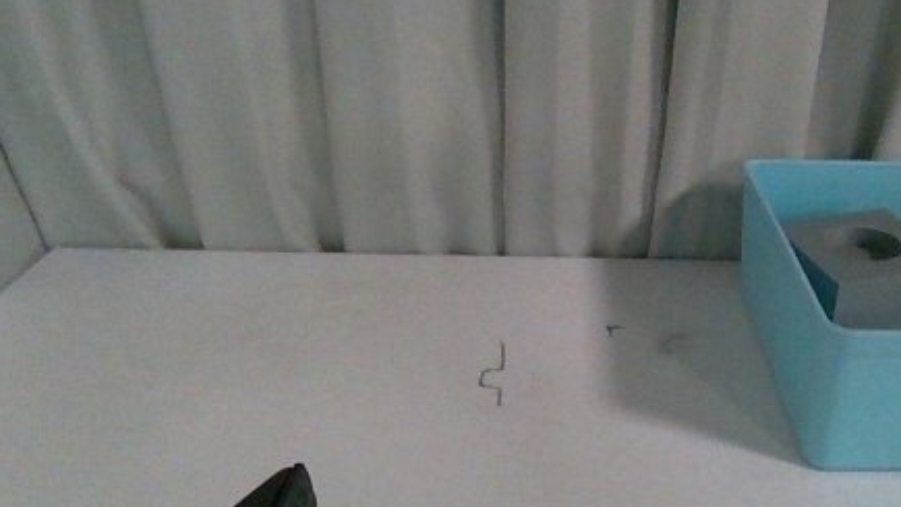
- What's the left-right separation from the fingertips to the cube @ column 875, row 270? In centimeters, please. Positive means right.
= +18.4
- How much further along its pointing direction must the tool tip go to reach the level of the cube @ column 875, row 270? In centimeters, please.
= 36.7
